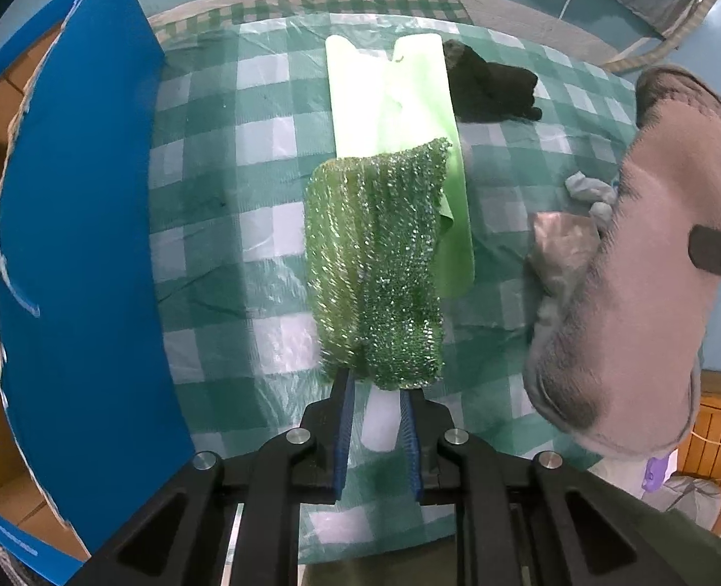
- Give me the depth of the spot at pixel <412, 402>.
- ~3.8 inches
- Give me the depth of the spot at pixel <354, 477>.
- ~6.1 inches
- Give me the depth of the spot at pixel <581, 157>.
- ~7.4 inches
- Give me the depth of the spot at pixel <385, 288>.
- ~4.5 inches
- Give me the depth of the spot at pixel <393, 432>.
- ~6.3 inches
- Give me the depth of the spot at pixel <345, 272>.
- ~5.1 inches
